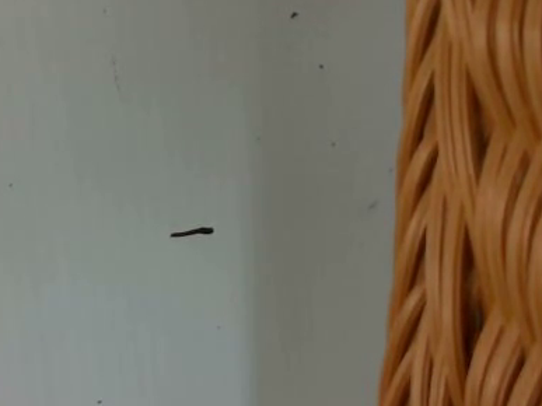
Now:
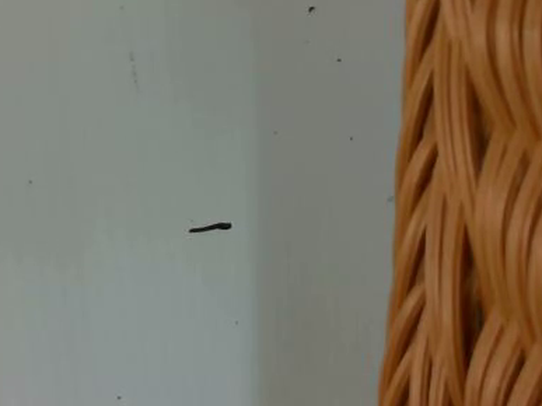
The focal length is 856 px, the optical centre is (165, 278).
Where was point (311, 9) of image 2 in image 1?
[295, 13]
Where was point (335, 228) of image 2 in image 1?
[322, 236]
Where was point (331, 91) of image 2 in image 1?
[319, 97]
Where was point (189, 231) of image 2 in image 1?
[171, 236]
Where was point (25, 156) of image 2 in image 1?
[7, 160]
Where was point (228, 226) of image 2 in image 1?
[210, 230]
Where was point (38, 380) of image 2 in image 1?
[19, 389]
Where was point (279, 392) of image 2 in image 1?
[265, 402]
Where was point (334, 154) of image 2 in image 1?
[321, 161]
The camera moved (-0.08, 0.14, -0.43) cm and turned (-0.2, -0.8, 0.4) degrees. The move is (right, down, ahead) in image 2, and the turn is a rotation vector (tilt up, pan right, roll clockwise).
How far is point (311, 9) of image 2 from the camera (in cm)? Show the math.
Match in image 1: (295, 13)
Lens distortion: small
Without the rotation = (295, 13) rotated by (0.2, 0.8, -0.4) degrees = (306, 8)
Parallax in x = 306 - 311 = -5 px, too small to triangulate
Depth ≈ 24.2 cm
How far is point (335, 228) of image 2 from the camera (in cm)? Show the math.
Match in image 1: (322, 236)
Lens distortion: small
Without the rotation = (322, 236) rotated by (0.2, 0.8, -0.4) degrees = (334, 232)
Parallax in y = 232 - 228 = 4 px, too small to triangulate
Depth ≈ 26.0 cm
